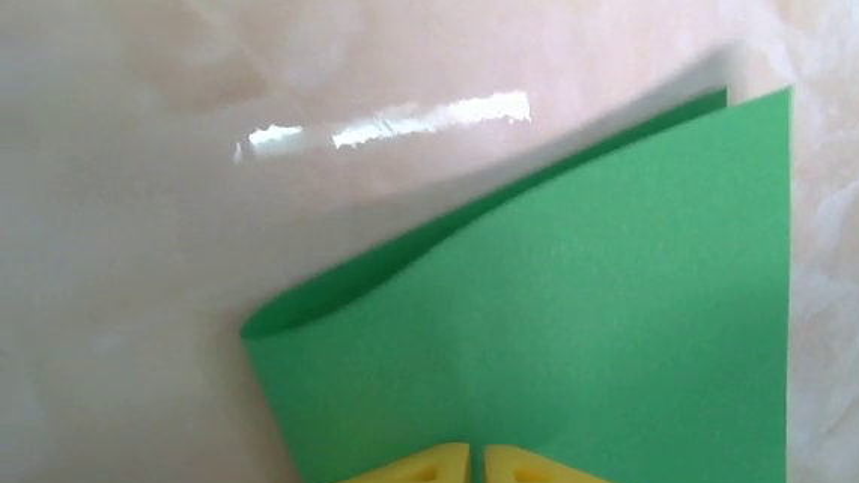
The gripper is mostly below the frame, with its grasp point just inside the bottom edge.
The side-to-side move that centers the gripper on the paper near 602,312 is 2.2 cm to the right.
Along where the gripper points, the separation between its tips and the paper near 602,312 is 1.9 cm.
